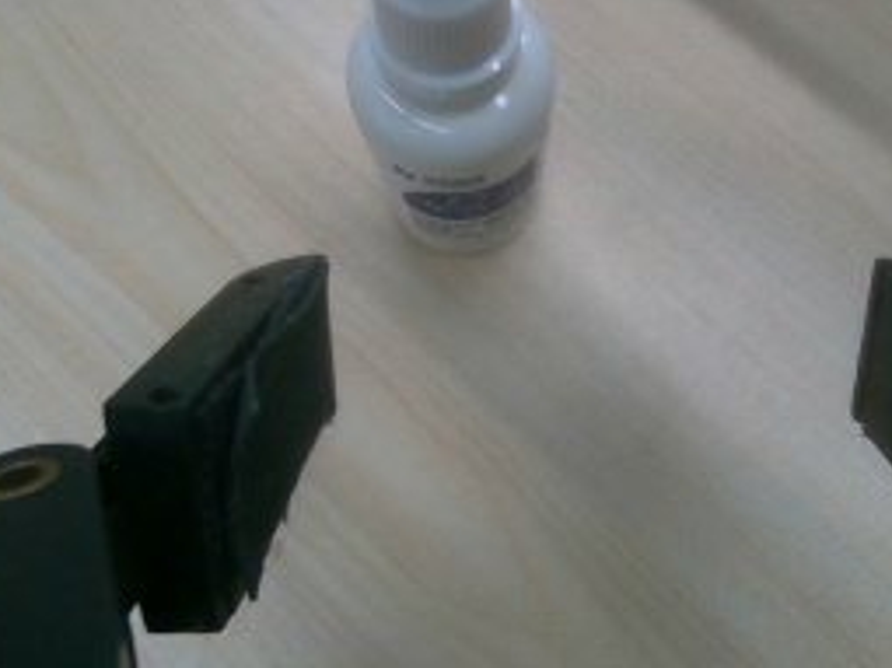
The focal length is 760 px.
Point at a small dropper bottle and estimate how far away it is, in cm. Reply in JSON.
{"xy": [452, 75], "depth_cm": 9.5}
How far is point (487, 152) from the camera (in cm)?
10.6
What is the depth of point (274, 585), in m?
0.14
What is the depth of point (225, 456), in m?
0.07
